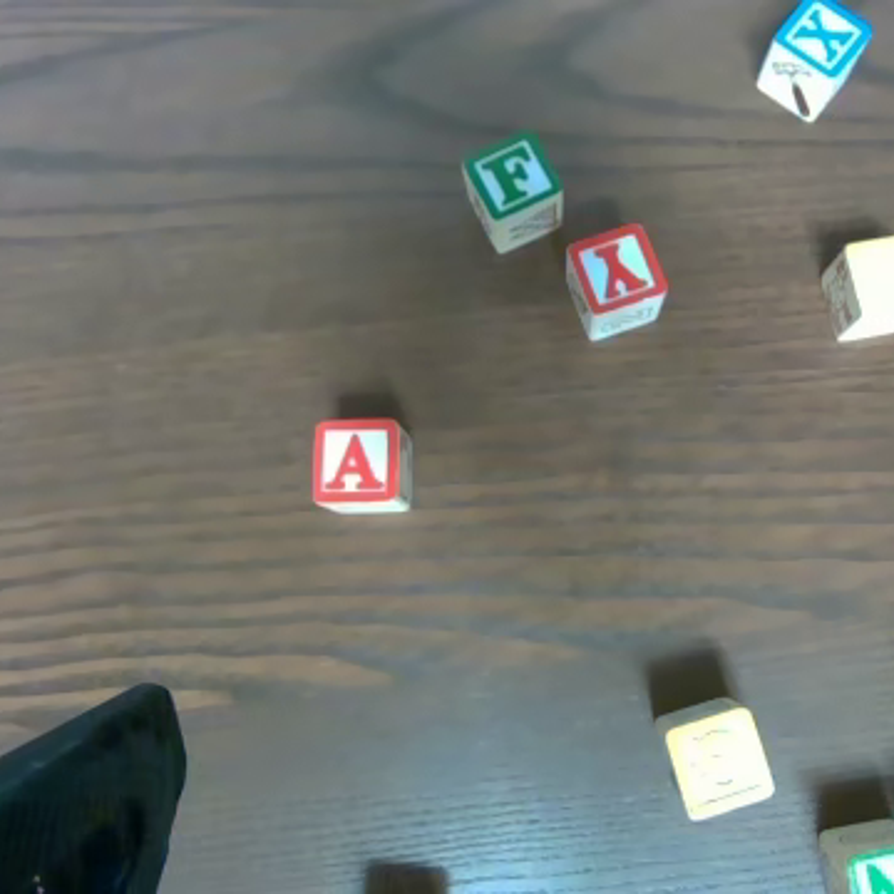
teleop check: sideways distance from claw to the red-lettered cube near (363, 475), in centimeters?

7.1cm left

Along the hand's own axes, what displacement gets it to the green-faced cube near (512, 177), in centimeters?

1.9cm left; 3.0cm up; 25.2cm forward

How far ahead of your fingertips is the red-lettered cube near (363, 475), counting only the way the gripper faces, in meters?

0.182m

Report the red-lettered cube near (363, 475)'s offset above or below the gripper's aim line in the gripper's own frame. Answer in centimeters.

6.2cm down

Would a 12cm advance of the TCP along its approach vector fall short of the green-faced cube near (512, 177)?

yes

